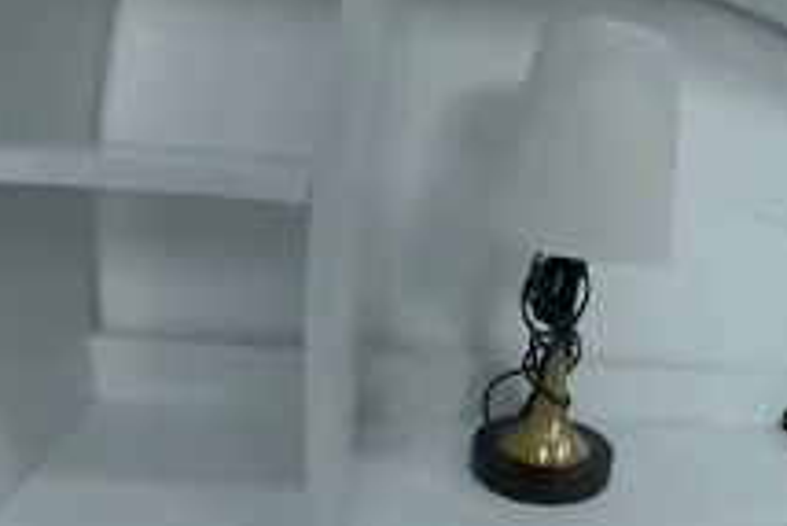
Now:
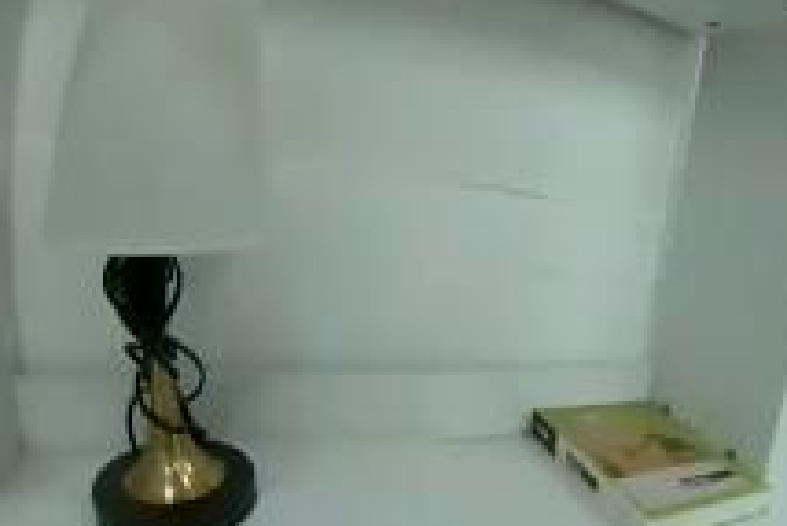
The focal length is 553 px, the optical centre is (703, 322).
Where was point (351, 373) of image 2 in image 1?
[652, 367]
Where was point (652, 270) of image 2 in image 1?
out of view
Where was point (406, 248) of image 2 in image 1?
[705, 265]
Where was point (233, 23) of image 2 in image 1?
[667, 81]
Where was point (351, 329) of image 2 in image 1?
[654, 330]
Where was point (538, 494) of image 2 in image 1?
out of view
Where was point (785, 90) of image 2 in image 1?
out of view
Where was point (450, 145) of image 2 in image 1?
[747, 182]
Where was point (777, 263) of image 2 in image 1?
out of view
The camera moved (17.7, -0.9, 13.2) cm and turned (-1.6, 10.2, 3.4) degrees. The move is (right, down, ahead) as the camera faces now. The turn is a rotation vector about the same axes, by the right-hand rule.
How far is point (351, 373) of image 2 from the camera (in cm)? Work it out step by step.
Match in image 1: (652, 367)
Lens distortion: too large to triangulate
Estimated depth: about 49.5 cm
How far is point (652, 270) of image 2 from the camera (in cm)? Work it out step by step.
Match in image 1: out of view, so can't triangulate
Estimated depth: about 70.7 cm
